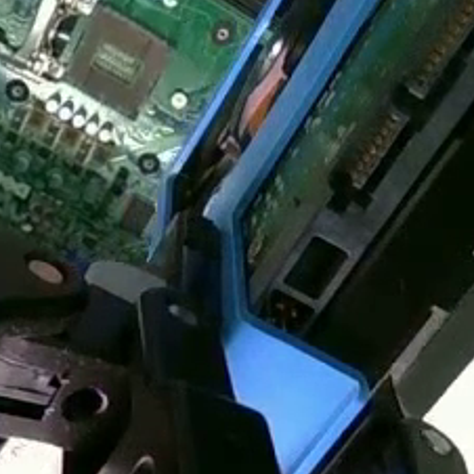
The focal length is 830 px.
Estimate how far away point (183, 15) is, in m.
0.395
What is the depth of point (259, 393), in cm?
13.4
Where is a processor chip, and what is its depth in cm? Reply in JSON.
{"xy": [120, 59], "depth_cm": 40.4}
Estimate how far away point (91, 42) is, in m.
0.399
